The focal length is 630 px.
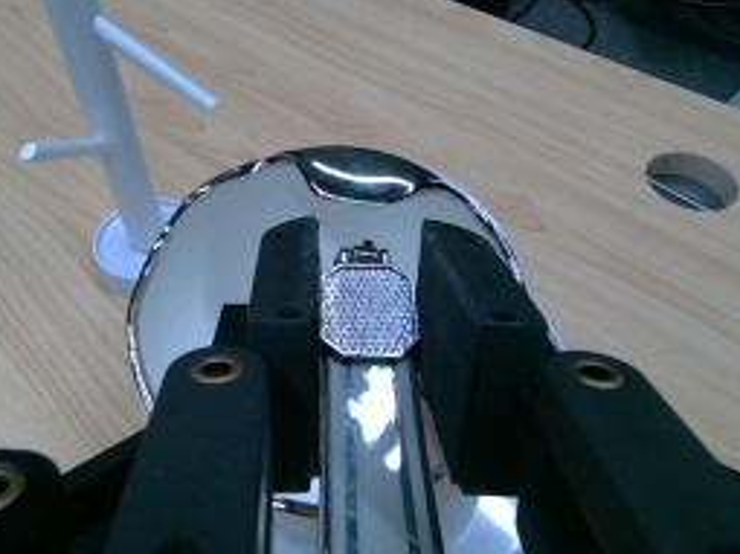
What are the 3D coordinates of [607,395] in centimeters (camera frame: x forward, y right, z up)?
(6.9, 2.5, -1.3)

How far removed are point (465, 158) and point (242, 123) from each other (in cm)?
14.4

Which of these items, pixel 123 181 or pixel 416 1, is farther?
pixel 416 1

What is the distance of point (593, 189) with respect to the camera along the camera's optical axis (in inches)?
14.55

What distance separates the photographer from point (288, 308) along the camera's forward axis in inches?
3.11

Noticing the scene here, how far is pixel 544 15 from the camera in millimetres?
1638

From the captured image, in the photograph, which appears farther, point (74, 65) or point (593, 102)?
point (593, 102)

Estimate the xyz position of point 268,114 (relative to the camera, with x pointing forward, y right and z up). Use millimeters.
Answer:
(407, -67, 107)

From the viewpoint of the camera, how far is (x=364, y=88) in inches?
16.72

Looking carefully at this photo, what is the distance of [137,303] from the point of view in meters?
0.205

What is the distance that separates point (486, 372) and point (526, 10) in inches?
69.61

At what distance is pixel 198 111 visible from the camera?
0.408 metres

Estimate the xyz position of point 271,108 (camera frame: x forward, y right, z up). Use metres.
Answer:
(0.410, -0.066, 0.112)

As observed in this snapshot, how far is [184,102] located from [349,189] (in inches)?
10.34

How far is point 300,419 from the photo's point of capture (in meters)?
0.080

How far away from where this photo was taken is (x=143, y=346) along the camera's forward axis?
0.657 feet

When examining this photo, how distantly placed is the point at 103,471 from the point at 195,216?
166 mm

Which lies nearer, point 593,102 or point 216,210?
point 216,210

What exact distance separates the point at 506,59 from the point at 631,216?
0.158 m

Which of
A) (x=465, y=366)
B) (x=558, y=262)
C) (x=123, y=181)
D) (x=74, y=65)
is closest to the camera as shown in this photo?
(x=465, y=366)

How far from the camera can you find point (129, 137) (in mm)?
265

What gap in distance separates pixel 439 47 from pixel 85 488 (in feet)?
1.450

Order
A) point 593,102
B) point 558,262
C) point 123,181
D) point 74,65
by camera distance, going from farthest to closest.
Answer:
point 593,102 > point 558,262 > point 123,181 > point 74,65
